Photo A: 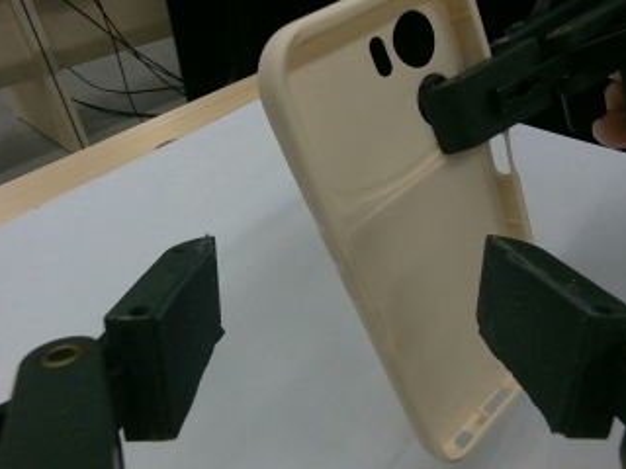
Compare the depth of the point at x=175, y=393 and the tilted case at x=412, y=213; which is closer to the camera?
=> point at x=175, y=393
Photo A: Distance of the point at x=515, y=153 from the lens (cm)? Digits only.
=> 41.6
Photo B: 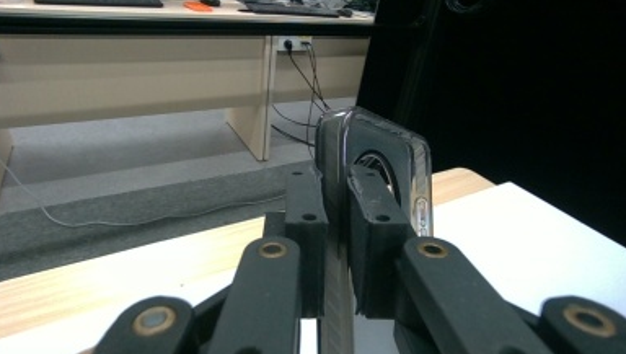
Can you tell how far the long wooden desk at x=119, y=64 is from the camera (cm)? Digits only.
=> 136.8
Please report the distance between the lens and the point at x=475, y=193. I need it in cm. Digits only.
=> 66.1
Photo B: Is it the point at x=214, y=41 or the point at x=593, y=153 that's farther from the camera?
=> point at x=214, y=41
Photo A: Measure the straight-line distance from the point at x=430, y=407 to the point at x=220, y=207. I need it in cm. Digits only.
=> 24.6
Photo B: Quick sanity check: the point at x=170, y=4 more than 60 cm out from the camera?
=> yes
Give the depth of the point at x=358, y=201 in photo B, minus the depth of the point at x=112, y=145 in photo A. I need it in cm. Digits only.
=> -38.8
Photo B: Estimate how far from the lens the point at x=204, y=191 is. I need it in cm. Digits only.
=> 165.1
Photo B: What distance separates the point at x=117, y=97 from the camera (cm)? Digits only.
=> 142.9
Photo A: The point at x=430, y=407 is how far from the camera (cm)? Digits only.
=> 16.5
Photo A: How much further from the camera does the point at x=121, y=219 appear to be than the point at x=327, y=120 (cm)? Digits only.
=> 22.2
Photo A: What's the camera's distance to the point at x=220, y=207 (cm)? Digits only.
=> 35.8
